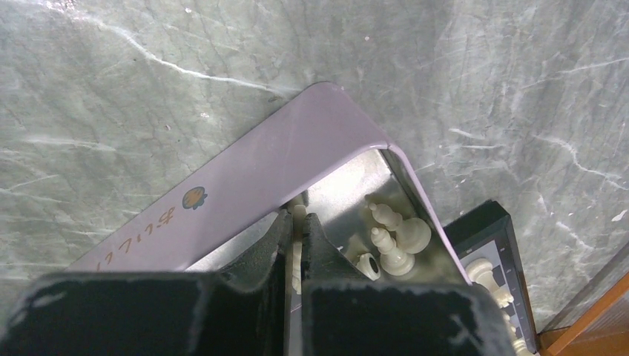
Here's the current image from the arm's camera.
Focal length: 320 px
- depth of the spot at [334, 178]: 15.3 cm.
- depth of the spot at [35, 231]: 13.0 cm.
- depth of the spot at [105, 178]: 12.4 cm.
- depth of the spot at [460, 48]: 13.3 cm.
